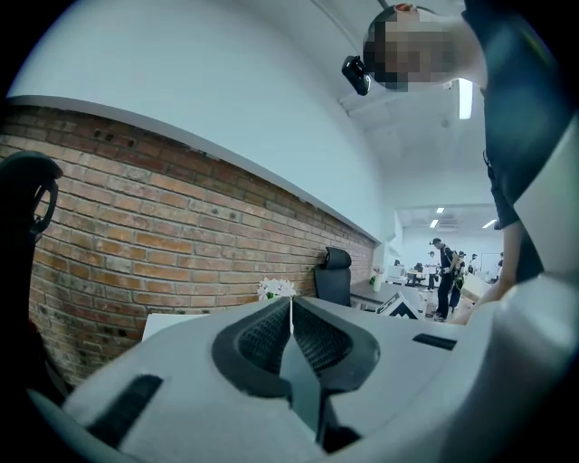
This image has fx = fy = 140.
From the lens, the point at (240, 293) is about 646 millimetres away.
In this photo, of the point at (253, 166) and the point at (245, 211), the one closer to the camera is the point at (253, 166).
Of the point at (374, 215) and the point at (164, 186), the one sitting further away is the point at (374, 215).
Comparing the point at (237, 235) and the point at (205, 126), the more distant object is the point at (237, 235).
